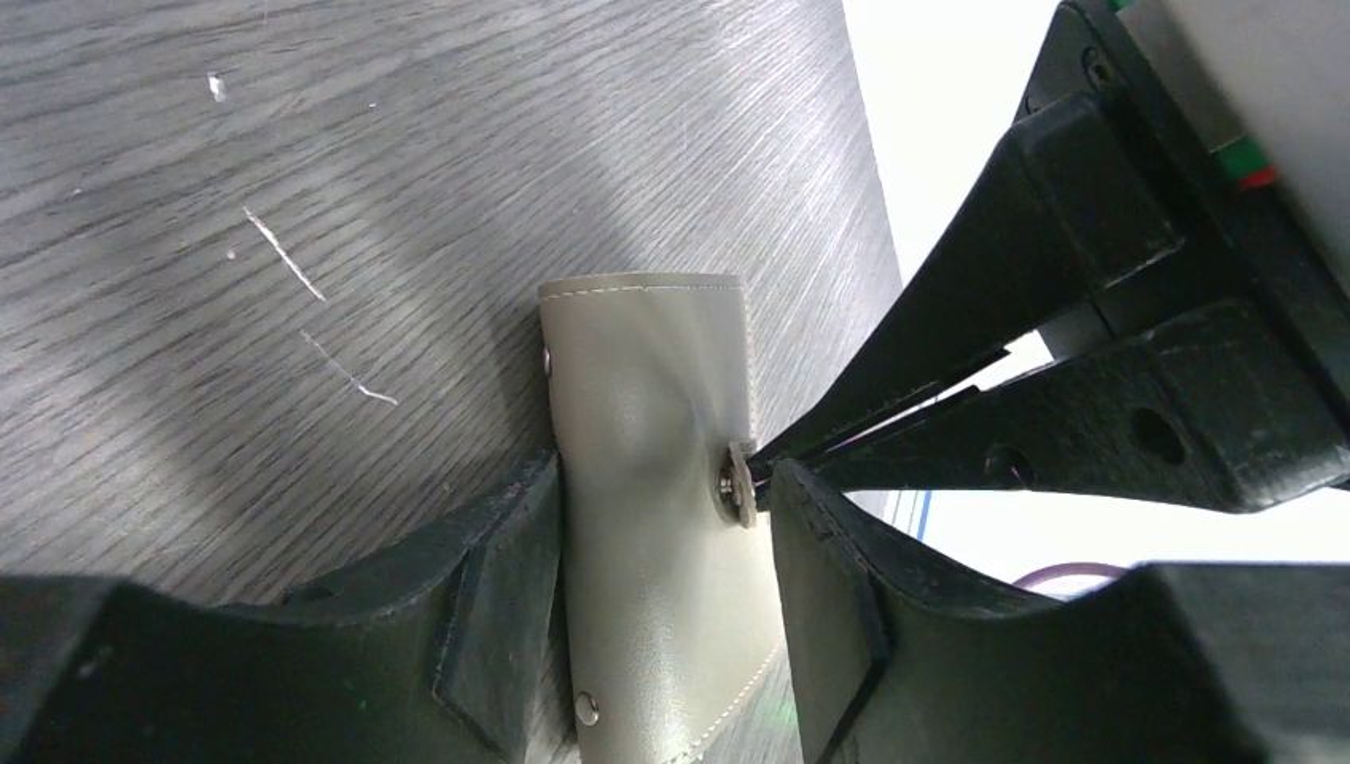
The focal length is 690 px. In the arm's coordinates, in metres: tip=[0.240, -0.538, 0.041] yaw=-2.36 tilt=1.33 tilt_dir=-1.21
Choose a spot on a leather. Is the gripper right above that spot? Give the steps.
Leather: at (667, 572)
Spot straight below the gripper: (663, 468)
Gap right in the picture ~ 0.004 m
Gap up in the picture ~ -0.021 m
Picture right, in the arm's axes = (cos(yaw), sin(yaw)) = (cos(-2.36), sin(-2.36)) = (-0.710, -0.704)
Picture up, in the arm's axes = (-sin(yaw), cos(yaw)) = (0.704, -0.710)
Move = gap right * picture right + gap up * picture up = 0.004 * (-0.710, -0.704) + (-0.021) * (0.704, -0.710) = (-0.018, 0.012) m
Goal = tip + move = (0.240, -0.538) + (-0.018, 0.012) = (0.222, -0.526) m
Length of the move = sqrt((-0.018)**2 + 0.012**2) = 0.022 m
Lined up (within 0.02 m)? 0.022 >= 0.02, so no
